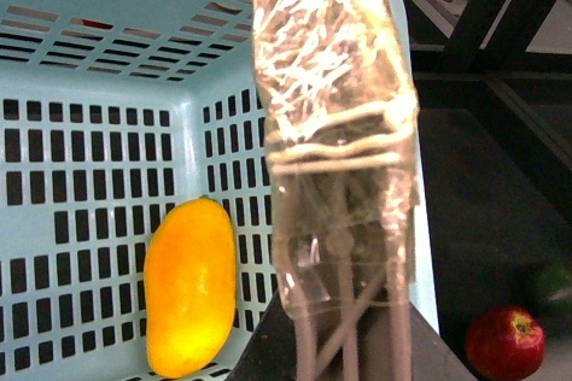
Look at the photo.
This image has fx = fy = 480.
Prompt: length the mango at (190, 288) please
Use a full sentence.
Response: The estimate for the length of the mango at (190, 288) is 0.112 meters.

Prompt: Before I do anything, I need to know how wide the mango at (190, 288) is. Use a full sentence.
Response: The width across the mango at (190, 288) works out to 0.060 meters.

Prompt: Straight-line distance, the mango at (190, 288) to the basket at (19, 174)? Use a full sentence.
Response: The segment joining the mango at (190, 288) and the basket at (19, 174) has a length of 0.132 meters.

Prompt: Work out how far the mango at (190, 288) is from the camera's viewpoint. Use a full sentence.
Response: The mango at (190, 288) lies at roughly 0.296 meters from the camera.

